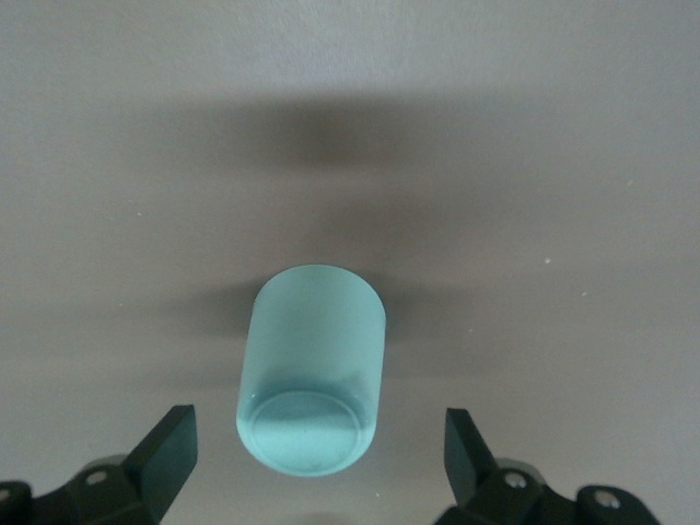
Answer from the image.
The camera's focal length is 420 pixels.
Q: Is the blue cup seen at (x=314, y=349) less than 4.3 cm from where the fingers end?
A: Yep
